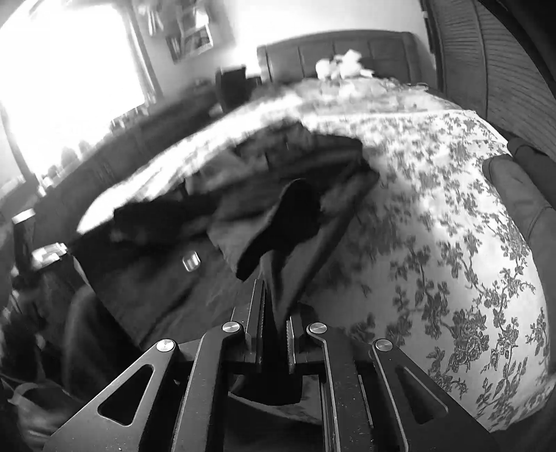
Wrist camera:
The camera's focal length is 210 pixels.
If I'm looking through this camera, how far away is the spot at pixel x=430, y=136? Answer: ~0.437 meters
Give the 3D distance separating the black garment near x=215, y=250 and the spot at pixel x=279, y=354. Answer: ~0.225 meters
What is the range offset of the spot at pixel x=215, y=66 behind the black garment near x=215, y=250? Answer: ~1.499 meters
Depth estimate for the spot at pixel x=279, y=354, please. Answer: ~0.085 meters
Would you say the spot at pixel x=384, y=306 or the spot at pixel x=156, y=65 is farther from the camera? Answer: the spot at pixel x=156, y=65
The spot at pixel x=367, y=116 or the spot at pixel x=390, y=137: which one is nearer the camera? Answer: the spot at pixel x=390, y=137
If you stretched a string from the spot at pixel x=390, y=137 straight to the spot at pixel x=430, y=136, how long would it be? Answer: ~0.129 meters
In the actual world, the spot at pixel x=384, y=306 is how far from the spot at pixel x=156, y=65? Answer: ~2.504 meters
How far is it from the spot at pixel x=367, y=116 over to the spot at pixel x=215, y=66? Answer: ~2.040 meters
